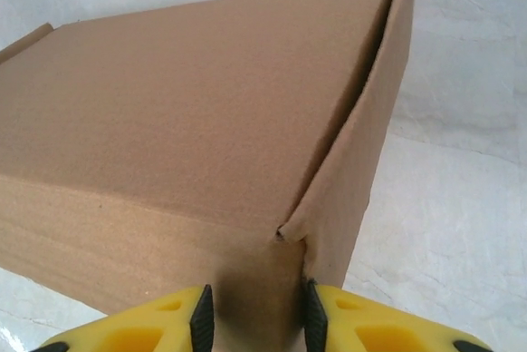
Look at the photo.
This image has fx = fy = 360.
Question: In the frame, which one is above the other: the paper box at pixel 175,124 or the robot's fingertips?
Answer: the paper box at pixel 175,124

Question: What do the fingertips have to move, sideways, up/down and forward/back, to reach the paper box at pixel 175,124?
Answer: 3.0 centimetres to the left; 2.9 centimetres up; 5.9 centimetres forward

